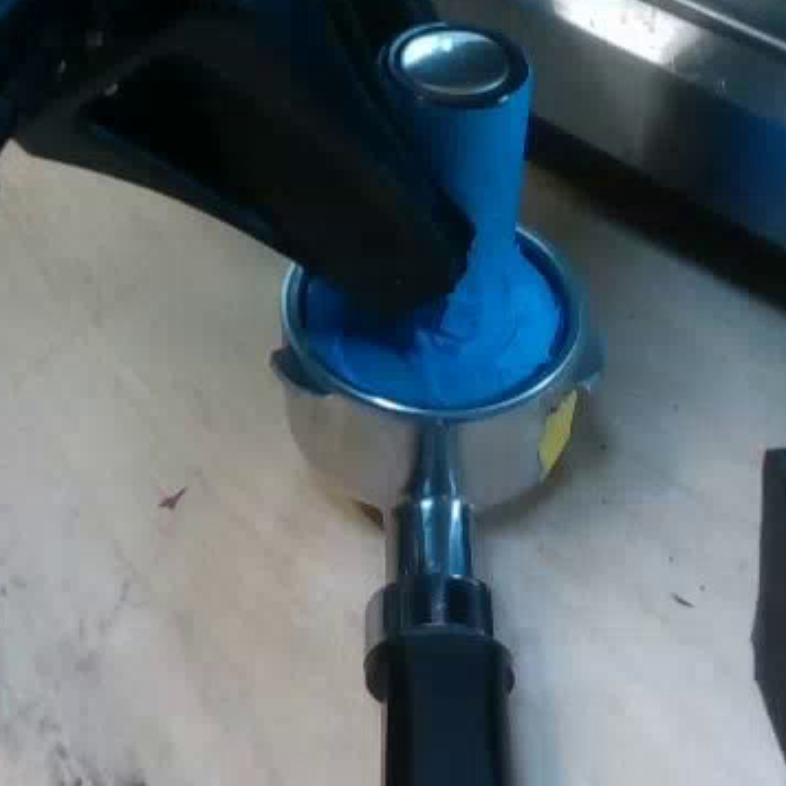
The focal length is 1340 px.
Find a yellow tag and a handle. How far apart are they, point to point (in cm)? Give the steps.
Yellow tag: pixel (558, 423), depth: about 25.2 cm
Handle: pixel (441, 681), depth: about 22.2 cm
Offset across the image: about 4.6 cm
Depth offset = 25.2 - 22.2 = 3.0 cm
Straight-line distance = sqrt(offset across the image^2 + depth offset^2) = sqrt(4.6^2 + 3.0^2) = 5.5 cm
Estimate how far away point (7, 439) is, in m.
0.299
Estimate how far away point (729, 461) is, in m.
0.272
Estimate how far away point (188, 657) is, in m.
0.259
